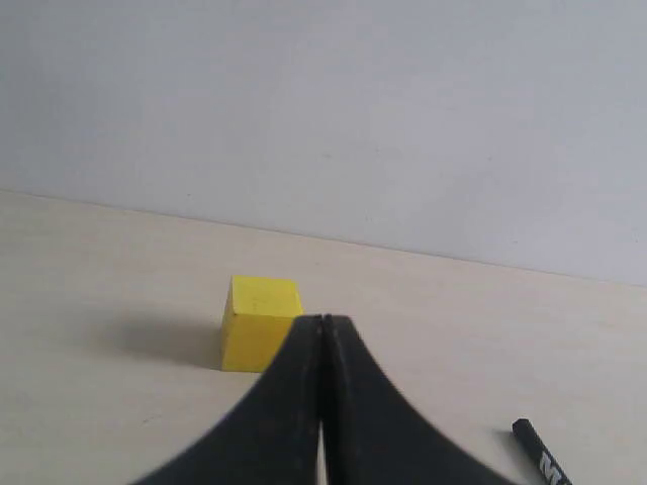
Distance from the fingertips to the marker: 36.8 centimeters.
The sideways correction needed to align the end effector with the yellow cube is 5.0 centimeters left.
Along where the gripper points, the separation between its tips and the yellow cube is 26.8 centimeters.
